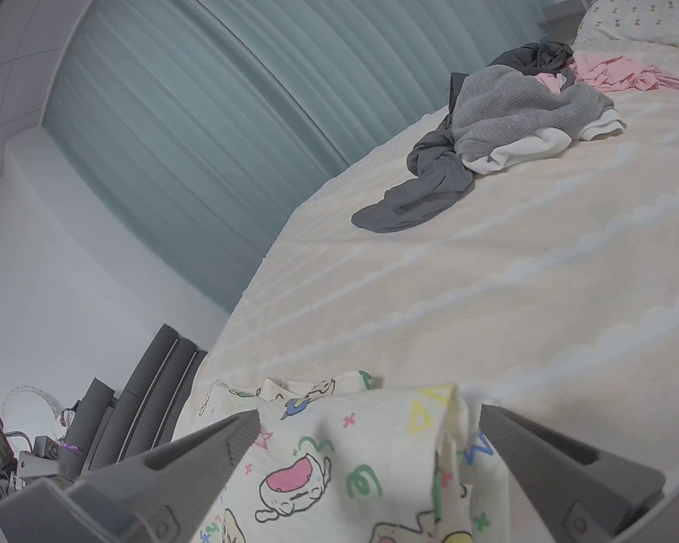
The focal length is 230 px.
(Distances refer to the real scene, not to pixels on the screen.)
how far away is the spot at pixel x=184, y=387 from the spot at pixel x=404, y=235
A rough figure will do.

1.92 m

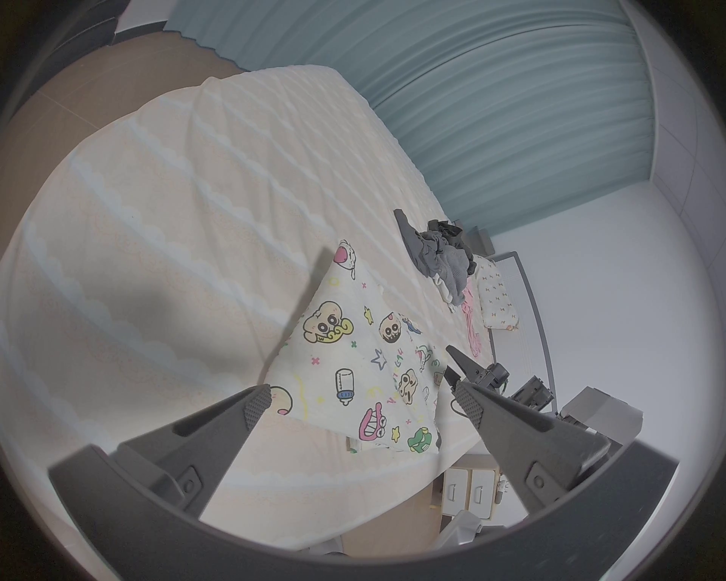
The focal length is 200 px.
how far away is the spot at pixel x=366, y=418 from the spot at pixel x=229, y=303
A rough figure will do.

0.18 m

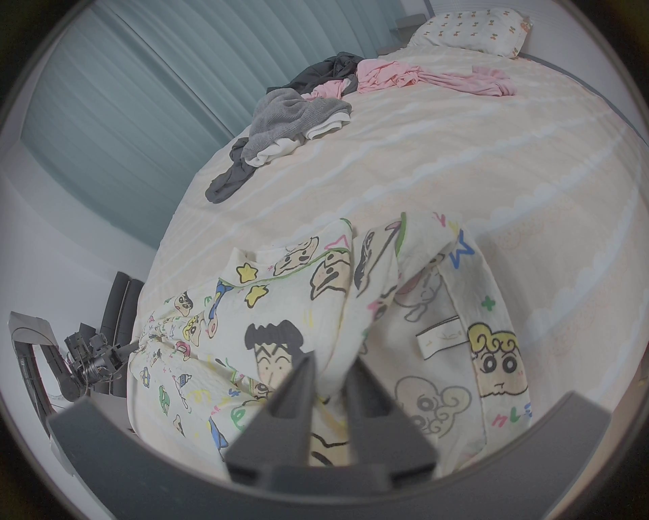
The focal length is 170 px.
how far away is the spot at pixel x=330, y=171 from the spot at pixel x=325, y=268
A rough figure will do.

0.16 m

